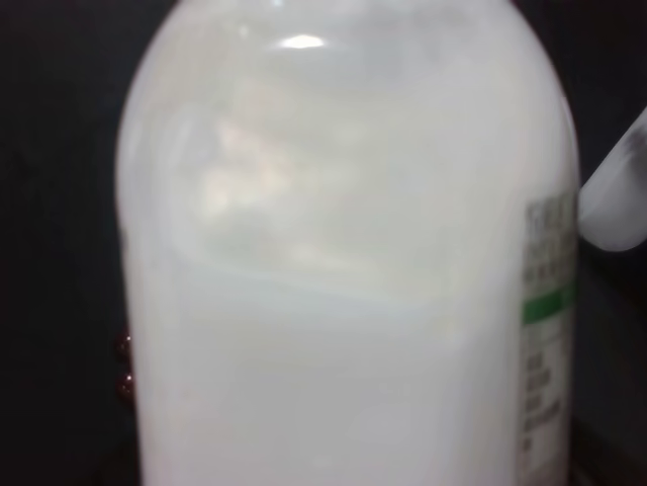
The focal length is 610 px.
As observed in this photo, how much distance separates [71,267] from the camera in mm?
326

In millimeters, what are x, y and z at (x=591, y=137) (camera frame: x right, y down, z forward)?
(138, -55, 321)

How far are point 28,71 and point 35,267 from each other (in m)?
0.122

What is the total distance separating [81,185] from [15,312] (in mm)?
75

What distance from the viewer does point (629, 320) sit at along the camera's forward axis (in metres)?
0.291

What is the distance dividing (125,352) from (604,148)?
26.1cm

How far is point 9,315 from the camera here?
32.2 cm

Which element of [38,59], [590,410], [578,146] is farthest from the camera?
[38,59]

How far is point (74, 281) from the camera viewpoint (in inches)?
12.72

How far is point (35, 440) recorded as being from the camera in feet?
0.987

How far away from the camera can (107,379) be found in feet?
1.003

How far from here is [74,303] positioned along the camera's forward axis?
0.320 metres

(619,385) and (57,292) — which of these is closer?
(619,385)

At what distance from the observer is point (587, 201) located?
26.5 cm

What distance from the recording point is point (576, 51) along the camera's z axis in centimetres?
33.7

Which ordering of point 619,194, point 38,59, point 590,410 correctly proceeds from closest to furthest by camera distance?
point 619,194 < point 590,410 < point 38,59

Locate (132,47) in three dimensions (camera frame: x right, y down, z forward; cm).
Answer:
(-11.4, -11.6, 36.6)

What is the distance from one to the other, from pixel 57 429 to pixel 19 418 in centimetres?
2.1

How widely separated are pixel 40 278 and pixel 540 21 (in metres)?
0.304

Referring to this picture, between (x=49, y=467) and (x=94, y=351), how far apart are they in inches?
2.23

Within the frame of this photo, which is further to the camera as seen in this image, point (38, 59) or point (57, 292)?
point (38, 59)

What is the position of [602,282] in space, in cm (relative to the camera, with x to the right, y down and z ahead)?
(13.2, 1.9, 29.7)
